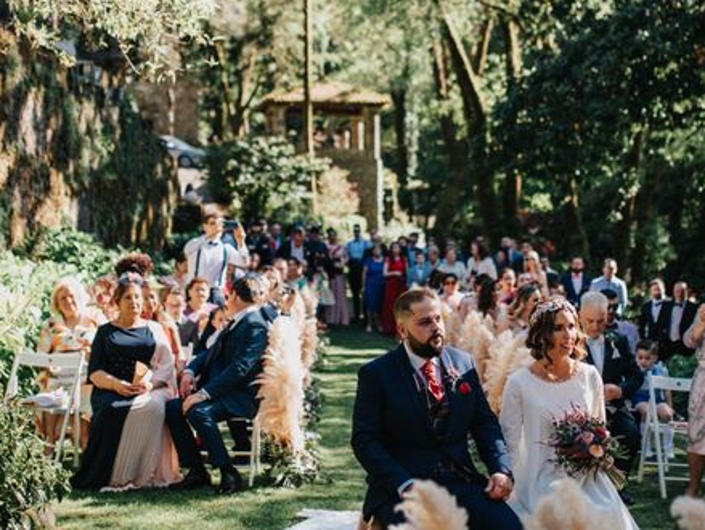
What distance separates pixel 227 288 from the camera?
1538 centimetres

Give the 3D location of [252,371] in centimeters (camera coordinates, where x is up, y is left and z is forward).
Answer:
(-97, 90, 993)

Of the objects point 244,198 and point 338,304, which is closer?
point 338,304

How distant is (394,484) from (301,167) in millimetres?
30273

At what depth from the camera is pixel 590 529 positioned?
7.65 feet

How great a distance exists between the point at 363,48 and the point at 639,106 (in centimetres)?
2576

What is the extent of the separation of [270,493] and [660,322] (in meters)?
9.29

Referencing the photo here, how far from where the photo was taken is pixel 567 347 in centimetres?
601

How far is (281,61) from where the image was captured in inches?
1846

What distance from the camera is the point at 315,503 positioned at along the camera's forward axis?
29.8ft

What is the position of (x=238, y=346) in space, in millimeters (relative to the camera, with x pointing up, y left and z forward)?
(-727, 1023, 9825)

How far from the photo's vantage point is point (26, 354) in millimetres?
9921

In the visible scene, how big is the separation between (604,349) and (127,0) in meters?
6.71

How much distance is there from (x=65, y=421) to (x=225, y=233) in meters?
6.65

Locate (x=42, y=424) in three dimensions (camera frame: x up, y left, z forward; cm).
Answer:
(-155, 301, 1069)

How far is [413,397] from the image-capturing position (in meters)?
5.36

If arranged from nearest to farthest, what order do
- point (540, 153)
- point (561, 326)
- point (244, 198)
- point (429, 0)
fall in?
point (561, 326)
point (540, 153)
point (429, 0)
point (244, 198)

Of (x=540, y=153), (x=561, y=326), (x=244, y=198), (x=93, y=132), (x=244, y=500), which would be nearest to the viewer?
(x=561, y=326)

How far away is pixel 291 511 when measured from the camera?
8.77 metres

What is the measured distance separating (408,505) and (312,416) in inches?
408

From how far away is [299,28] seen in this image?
45349 mm

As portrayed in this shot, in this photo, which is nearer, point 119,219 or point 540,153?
point 540,153

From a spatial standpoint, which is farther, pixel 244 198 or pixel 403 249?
pixel 244 198
